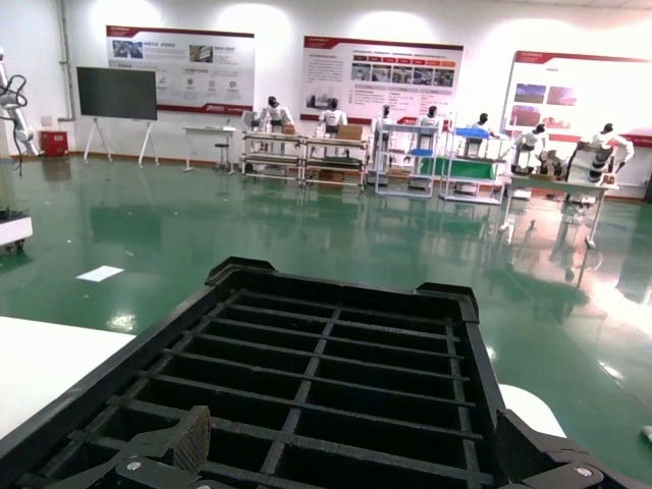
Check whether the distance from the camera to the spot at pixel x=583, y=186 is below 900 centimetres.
Yes.

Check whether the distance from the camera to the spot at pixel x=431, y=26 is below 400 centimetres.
No.

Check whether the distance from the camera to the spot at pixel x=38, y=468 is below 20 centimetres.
No.

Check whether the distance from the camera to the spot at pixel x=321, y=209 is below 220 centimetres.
No.

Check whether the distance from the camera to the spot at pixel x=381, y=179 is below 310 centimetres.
No.

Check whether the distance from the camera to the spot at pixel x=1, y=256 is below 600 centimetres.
Yes.

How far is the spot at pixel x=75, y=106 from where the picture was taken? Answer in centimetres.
641 centimetres.

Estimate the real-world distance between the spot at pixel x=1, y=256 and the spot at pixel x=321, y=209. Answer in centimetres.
300 centimetres.

